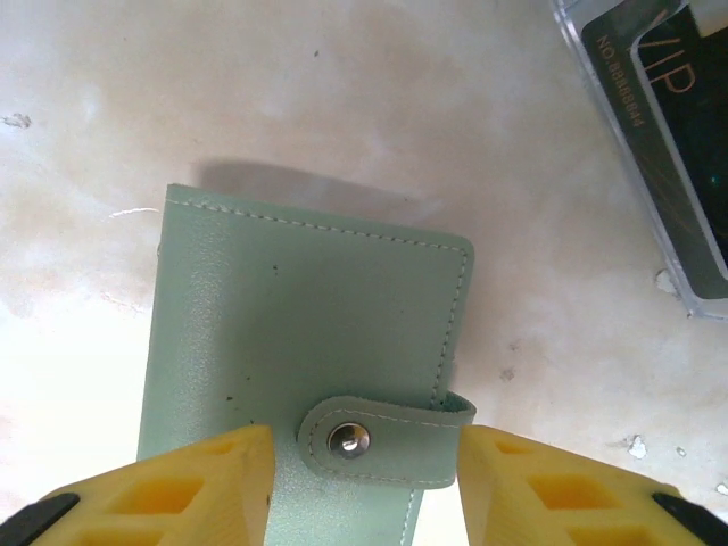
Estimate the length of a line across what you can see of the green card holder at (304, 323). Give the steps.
True size ~ 6.8 cm
Edge pixels: (149, 357), (446, 389)
Size in pixels = sqrt((446 - 149)**2 + (389 - 357)**2) = 299 px
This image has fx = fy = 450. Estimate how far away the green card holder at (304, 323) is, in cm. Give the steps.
Depth = focal length * true size / size in pixels = 450 * 6.8 / 299 = 10.2 cm
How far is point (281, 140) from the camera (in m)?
0.113
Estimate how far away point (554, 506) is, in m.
0.073
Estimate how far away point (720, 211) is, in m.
0.113
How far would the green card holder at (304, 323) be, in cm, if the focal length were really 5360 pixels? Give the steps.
Depth = focal length * true size / size in pixels = 5360 * 6.8 / 299 = 121.9 cm
